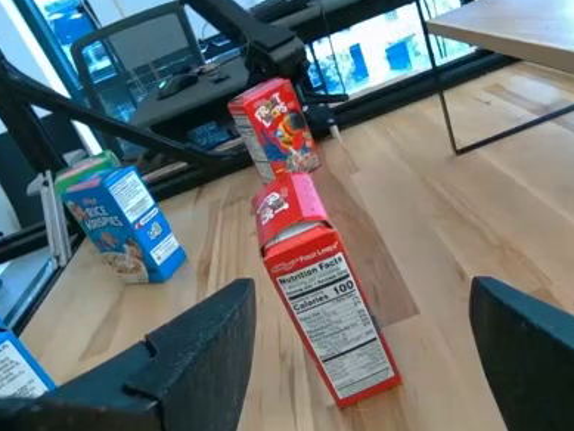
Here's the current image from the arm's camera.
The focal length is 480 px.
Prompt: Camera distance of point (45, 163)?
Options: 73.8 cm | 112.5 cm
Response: 73.8 cm

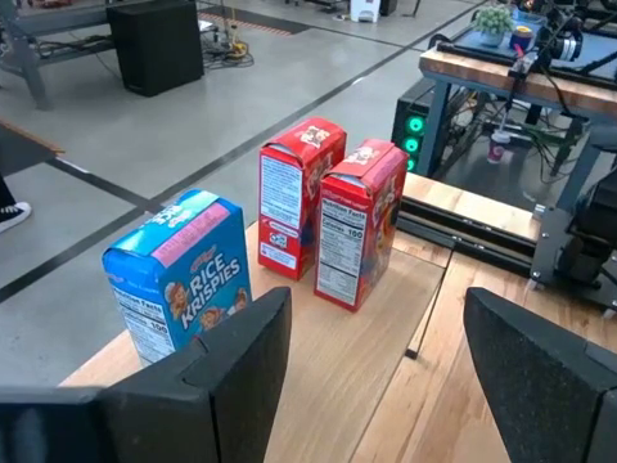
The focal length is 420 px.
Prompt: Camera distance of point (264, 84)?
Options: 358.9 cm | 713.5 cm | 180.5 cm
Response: 358.9 cm

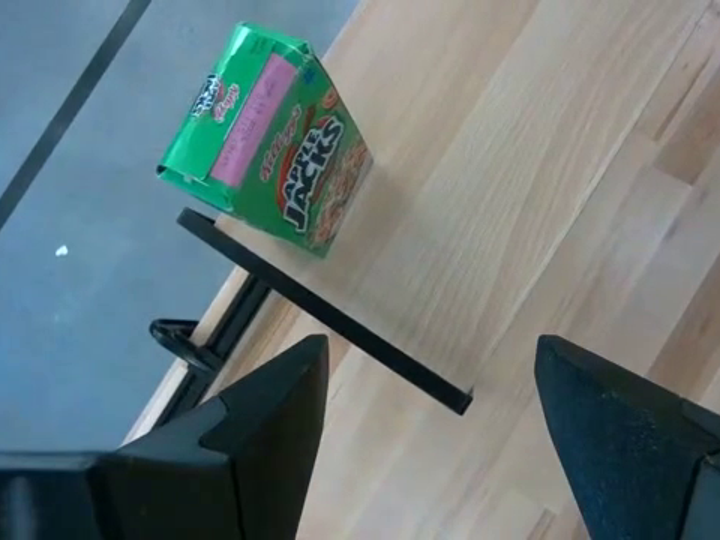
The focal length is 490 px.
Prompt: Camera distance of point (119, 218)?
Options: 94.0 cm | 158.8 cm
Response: 158.8 cm

